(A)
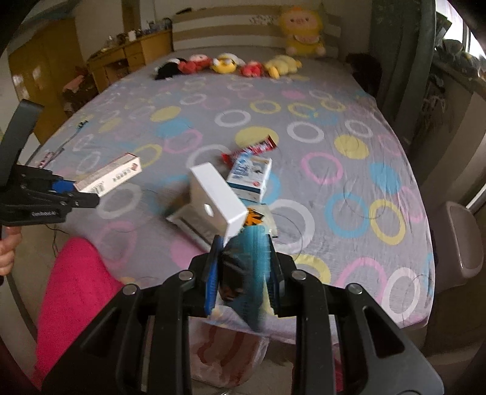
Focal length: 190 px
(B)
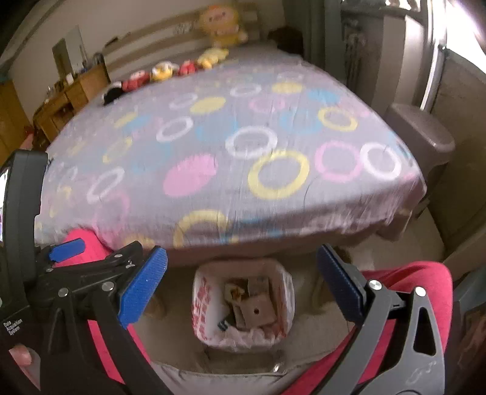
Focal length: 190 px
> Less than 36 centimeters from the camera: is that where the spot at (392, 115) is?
No
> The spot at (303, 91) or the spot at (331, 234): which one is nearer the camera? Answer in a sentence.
Comparing how far the spot at (303, 91) and the spot at (331, 234) are from the camera, the nearer is the spot at (331, 234).
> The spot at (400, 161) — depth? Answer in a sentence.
The range from the camera to the spot at (400, 161) is 29.1 centimeters.
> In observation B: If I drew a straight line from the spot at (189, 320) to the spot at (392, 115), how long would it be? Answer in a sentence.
From the spot at (189, 320) to the spot at (392, 115) it is 102.6 centimeters.
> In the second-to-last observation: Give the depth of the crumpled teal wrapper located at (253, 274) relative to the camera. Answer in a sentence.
The crumpled teal wrapper located at (253, 274) is at a depth of 8.3 centimeters.
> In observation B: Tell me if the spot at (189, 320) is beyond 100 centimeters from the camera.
No
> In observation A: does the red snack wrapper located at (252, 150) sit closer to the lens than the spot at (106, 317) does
No
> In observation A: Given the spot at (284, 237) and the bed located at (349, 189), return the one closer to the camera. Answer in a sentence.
Of the bed located at (349, 189) and the spot at (284, 237), the one nearer the lens is the spot at (284, 237).
